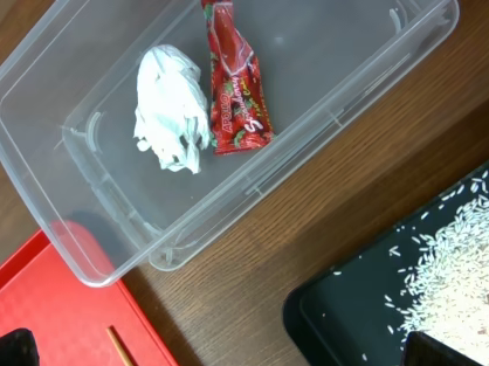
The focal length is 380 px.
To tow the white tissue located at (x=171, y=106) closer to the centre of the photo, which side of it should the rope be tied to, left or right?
Right.
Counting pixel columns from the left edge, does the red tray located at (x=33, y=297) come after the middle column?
No.
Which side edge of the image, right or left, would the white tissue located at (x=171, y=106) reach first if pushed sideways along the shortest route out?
Left.
